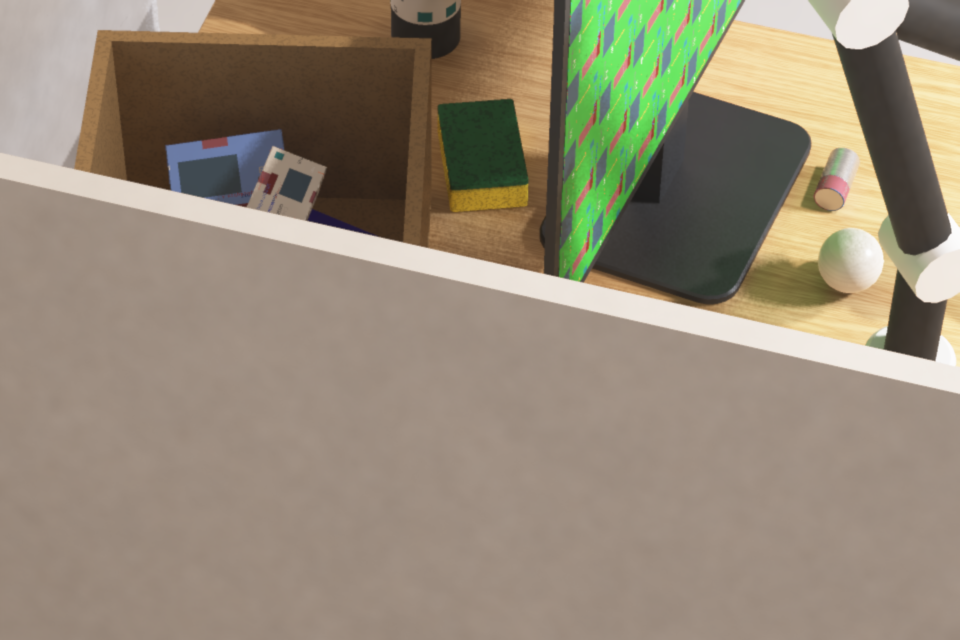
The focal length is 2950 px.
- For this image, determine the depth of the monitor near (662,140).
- 2.30 meters
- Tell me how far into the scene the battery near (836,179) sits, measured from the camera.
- 2.40 meters
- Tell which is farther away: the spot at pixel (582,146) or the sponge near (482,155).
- the sponge near (482,155)
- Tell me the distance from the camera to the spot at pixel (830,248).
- 2.32 meters
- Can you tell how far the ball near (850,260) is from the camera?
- 2.31 meters
